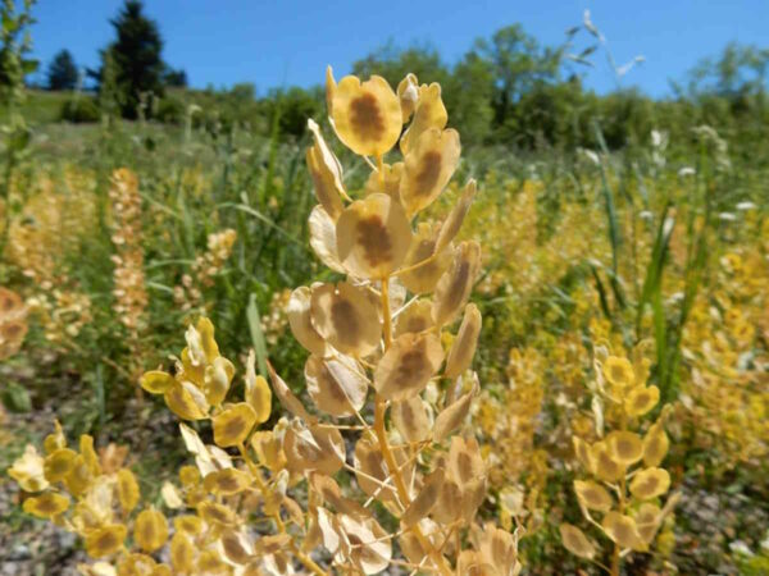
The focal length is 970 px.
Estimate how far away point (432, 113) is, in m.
0.156
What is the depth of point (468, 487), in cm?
15.6
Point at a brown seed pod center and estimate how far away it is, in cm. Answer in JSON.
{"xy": [374, 240], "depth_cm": 14.0}
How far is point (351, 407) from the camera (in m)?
0.154
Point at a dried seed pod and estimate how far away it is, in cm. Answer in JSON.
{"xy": [326, 173], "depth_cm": 14.8}
